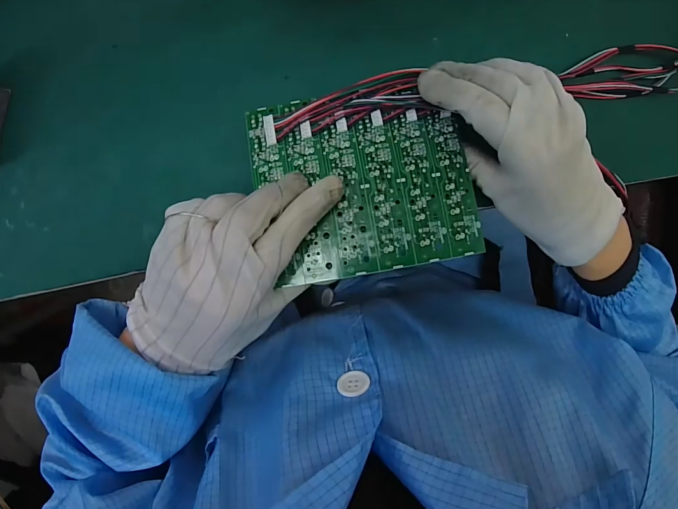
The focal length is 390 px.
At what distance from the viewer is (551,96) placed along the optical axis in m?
0.196

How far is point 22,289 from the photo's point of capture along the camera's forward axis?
289 millimetres

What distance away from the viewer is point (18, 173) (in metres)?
0.268

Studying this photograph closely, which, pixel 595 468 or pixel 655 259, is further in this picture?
pixel 655 259

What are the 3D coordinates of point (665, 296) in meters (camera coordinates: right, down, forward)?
(0.249, 0.033, 0.219)

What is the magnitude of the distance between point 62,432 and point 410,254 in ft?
0.942

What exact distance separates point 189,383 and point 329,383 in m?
0.087

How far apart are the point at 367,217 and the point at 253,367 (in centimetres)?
14.3

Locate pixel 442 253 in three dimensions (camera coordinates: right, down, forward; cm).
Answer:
(6.4, -0.1, 23.7)

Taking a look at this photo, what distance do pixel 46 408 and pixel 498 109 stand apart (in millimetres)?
372

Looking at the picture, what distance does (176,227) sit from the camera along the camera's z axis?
0.205 m

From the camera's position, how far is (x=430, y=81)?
215 millimetres

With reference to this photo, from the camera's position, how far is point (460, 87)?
0.671 feet

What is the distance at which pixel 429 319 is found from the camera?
10.61 inches

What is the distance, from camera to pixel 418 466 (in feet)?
0.565

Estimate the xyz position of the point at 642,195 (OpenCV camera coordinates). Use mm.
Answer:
(807, -152, 801)

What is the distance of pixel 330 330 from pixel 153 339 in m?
0.123

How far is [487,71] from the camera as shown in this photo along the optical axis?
0.200 meters

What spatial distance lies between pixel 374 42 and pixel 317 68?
1.76 inches
